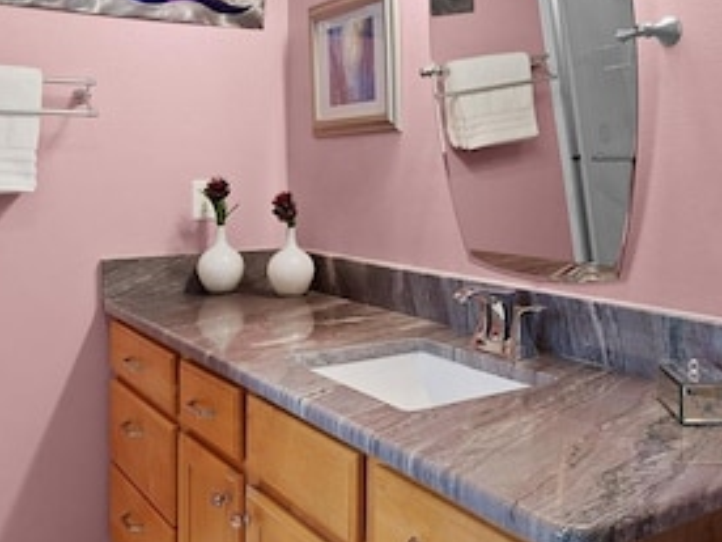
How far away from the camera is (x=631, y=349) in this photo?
1492 millimetres

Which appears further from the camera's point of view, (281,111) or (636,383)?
(281,111)

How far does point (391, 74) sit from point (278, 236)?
0.77 meters

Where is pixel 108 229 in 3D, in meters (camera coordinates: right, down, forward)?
(-0.71, -0.13, 2.50)

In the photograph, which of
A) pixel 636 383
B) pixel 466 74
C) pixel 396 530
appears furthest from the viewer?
pixel 466 74

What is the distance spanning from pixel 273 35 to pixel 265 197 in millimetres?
525

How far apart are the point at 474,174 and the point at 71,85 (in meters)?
1.21

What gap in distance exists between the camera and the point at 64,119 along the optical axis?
94.4 inches

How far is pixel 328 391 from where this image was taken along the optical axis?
144 cm

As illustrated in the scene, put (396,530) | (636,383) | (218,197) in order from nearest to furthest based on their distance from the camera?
1. (396,530)
2. (636,383)
3. (218,197)

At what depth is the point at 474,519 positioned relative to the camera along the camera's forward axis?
1054 millimetres

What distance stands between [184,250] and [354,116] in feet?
2.26

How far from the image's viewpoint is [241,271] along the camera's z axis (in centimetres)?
256

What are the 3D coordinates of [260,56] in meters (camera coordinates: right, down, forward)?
(-0.31, -0.69, 2.65)

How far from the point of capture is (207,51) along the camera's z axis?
257cm

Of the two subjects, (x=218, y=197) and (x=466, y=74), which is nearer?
(x=466, y=74)

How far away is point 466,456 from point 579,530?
24 cm

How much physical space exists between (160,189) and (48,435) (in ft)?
2.45

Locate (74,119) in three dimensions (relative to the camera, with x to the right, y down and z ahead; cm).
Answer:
(-79, -43, 241)

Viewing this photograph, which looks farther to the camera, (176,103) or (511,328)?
(176,103)

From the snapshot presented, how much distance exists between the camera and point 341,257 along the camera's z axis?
8.08 ft

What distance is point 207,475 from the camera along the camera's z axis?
1814 millimetres

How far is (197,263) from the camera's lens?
8.47 feet
